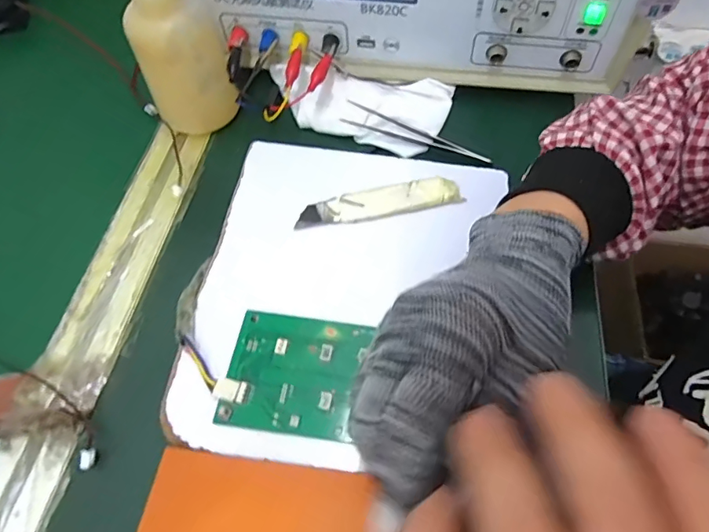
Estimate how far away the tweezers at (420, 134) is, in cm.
38.4
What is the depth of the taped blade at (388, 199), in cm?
34.1
